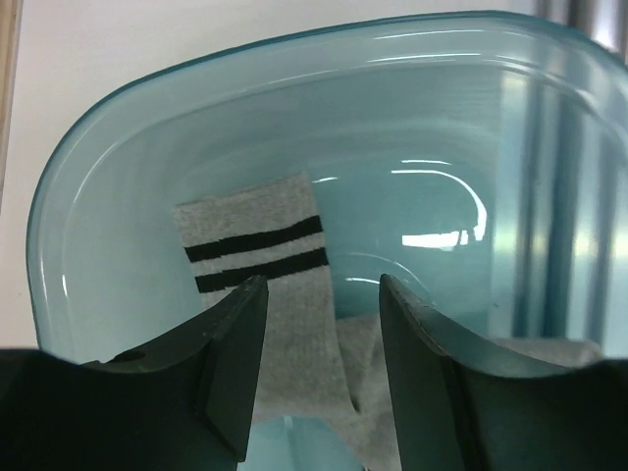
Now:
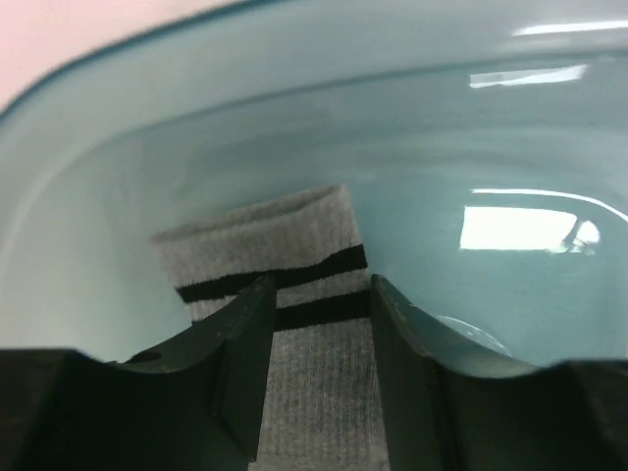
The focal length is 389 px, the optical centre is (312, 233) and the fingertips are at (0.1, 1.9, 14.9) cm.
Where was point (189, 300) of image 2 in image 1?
[195, 260]
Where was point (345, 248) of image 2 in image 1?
[307, 218]
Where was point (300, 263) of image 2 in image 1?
[276, 226]
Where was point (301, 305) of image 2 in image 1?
[277, 261]
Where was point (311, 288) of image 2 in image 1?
[284, 248]
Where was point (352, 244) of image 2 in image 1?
[312, 214]
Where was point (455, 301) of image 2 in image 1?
[382, 245]
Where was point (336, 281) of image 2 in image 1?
[301, 242]
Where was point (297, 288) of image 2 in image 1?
[274, 248]
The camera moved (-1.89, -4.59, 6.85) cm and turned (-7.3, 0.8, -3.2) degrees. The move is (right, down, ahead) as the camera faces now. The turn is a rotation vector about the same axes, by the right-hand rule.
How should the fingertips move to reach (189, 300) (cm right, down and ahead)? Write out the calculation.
Same point in image 1: (195, 260)
Lens distortion: small
Corrected for the turn = (195, 260) rotated by (7.3, -0.8, 3.2) degrees = (189, 204)
Parallax in y = 204 - 300 = -96 px
Pixels from centre = 204 - 233 = -29 px
Depth = (focal length * move down - pixels from centre * move ahead) / parallax = (389 * (-4.59) - (-29) * 6.85) / (-96) = (-1785.51 - (-198.65)) / (-96) = -1586.86 / (-96) = 16.5 cm
Right of the camera = (x - centre x) * depth / focal length = (189 - 312) * 16.5 / 389 = -5.2 cm
Down from the camera = (y - centre y) * depth / focal length = (300 - 233) * 16.5 / 389 = 2.8 cm
From the fingertips = (right, down, depth) - fingertips = (-5.2, 2.8, 16.5) - (0.1, 1.9, 14.9) = (-5.3, 0.9, 1.6) cm
Is that point where the fingertips would close? no
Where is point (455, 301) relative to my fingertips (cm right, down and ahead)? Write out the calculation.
Same point in image 1: (382, 245)
Lens distortion: small
Corrected for the turn = (382, 245) rotated by (7.3, -0.8, 3.2) degrees = (377, 199)
Parallax in y = 199 - 301 = -102 px
Pixels from centre = 199 - 233 = -34 px
Depth = (focal length * move down - pixels from centre * move ahead) / parallax = (389 * (-4.59) - (-34) * 6.85) / (-102) = (-1785.51 - (-232.9)) / (-102) = -1552.61 / (-102) = 15.2 cm
Right of the camera = (x - centre x) * depth / focal length = (455 - 312) * 15.2 / 389 = 5.6 cm
Down from the camera = (y - centre y) * depth / focal length = (301 - 233) * 15.2 / 389 = 2.7 cm
From the fingertips = (right, down, depth) - fingertips = (5.6, 2.7, 15.2) - (0.1, 1.9, 14.9) = (5.5, 0.8, 0.3) cm
Is that point where the fingertips would close? no
